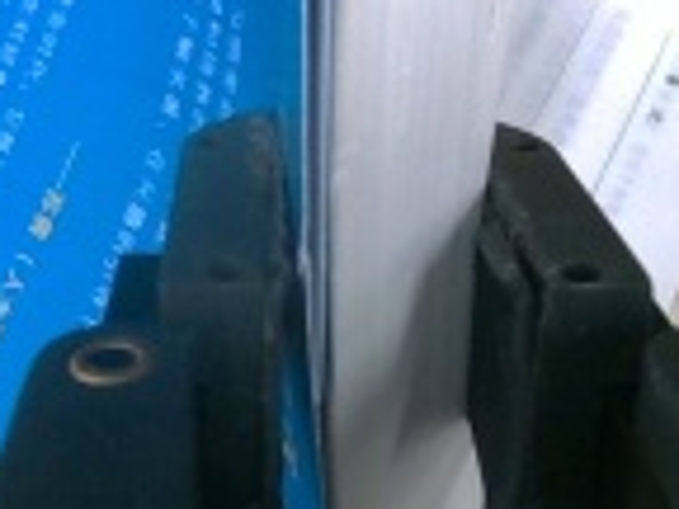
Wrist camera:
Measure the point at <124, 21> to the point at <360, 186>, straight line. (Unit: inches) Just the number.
5.4

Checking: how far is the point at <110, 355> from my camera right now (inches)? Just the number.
2.9

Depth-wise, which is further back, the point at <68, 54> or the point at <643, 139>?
point at <68, 54>

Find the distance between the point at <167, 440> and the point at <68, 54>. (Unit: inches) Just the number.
6.4

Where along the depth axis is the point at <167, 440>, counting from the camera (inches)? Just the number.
2.5

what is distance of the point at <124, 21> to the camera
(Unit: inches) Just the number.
8.3

